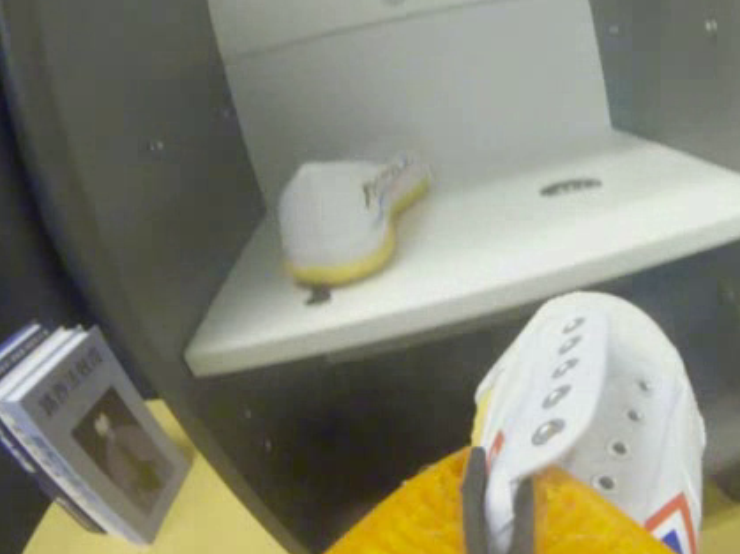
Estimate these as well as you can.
- Quick one: depth of the cabinet seen at column 103, row 30 (millimetres)? A rough figure will do.
- 255 mm
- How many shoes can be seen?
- There are two shoes.
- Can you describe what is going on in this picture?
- An orange gripper with dark tips is holding a white shoe by its tongue in front of a dark cabinet. Another white shoe with a yellow sole rests on a white shelf inside the cabinet. A few books stand on a yellow surface off to the side.
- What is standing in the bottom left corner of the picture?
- A few upright books
